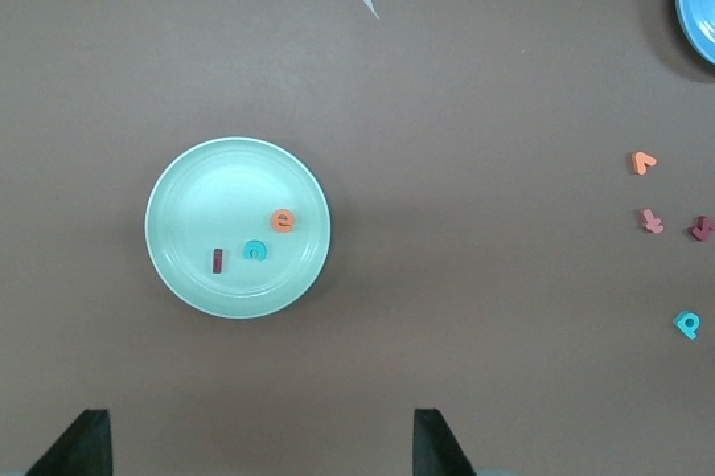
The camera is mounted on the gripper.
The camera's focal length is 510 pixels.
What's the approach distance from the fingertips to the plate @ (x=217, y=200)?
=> 405 mm
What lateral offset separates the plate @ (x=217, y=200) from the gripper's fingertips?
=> 77 mm left
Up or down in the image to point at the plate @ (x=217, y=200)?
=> up
